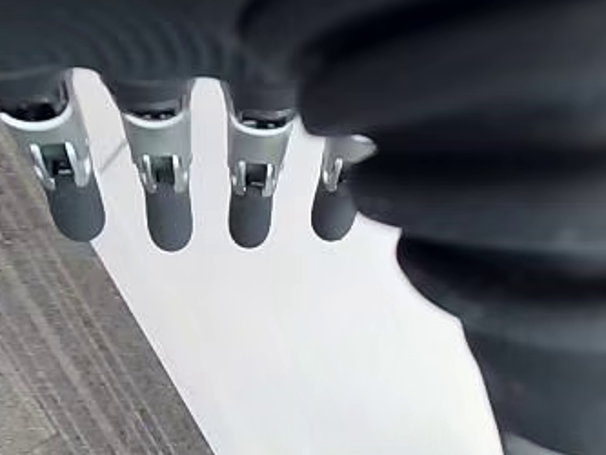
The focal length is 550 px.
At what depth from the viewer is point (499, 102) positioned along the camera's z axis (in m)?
0.06

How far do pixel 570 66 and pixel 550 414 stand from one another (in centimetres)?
4.5

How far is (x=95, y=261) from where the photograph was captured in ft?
2.30

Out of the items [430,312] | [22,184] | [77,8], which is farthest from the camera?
[22,184]

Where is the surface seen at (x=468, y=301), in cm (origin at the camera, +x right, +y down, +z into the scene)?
(2.2, 1.0, 7.3)

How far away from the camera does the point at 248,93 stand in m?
0.12

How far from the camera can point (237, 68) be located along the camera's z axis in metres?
0.09

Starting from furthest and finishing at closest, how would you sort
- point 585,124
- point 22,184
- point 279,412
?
point 22,184, point 279,412, point 585,124

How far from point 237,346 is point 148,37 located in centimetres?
53.0

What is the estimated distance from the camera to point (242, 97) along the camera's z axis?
4.93 inches

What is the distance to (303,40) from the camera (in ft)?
0.23

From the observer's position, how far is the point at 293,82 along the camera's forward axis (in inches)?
3.01

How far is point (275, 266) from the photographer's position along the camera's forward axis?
0.50 m

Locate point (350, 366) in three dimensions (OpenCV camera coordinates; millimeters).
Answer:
(42, 125, 483)

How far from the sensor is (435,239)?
0.07 meters

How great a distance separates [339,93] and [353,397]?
1.517 ft

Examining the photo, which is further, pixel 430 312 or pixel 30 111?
pixel 430 312

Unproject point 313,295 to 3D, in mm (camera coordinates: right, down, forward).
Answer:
(9, 60, 478)

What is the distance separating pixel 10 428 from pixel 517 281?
655mm

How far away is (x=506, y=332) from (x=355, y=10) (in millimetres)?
43

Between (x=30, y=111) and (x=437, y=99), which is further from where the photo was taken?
(x=30, y=111)

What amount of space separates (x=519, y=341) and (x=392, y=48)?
1.54 inches

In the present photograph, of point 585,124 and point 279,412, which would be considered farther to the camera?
point 279,412
